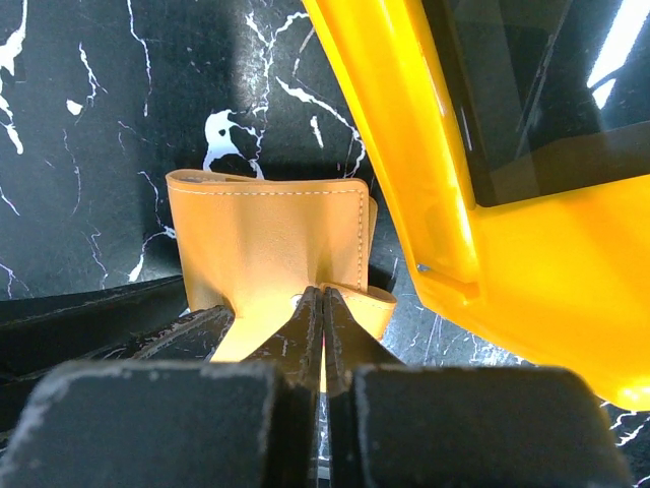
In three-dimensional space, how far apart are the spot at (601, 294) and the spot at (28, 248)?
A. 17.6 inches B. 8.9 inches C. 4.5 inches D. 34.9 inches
B

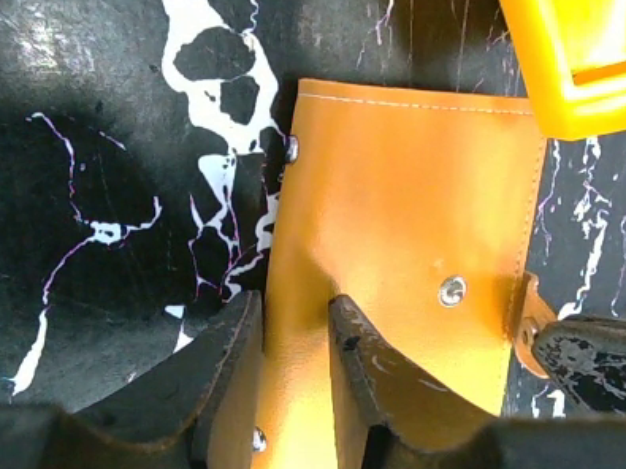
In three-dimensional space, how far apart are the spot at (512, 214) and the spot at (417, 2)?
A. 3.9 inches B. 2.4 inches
B

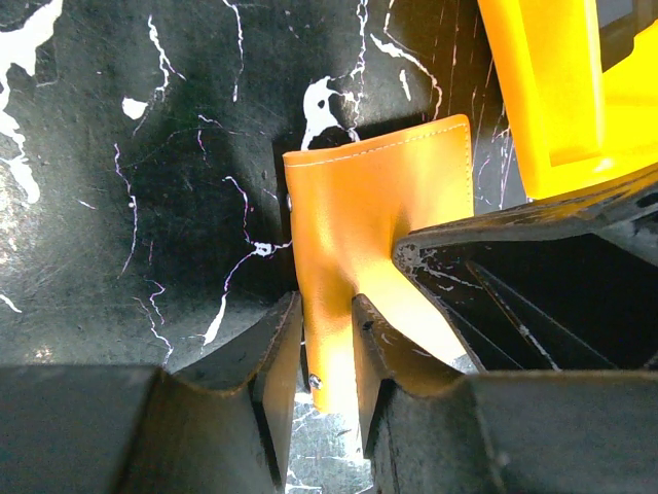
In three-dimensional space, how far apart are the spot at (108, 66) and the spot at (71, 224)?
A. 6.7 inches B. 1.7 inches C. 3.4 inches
B

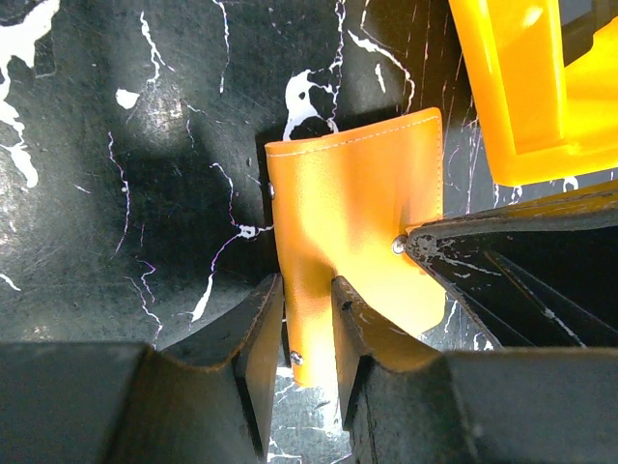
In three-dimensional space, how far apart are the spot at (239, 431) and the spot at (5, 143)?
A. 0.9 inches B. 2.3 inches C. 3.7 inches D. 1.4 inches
C

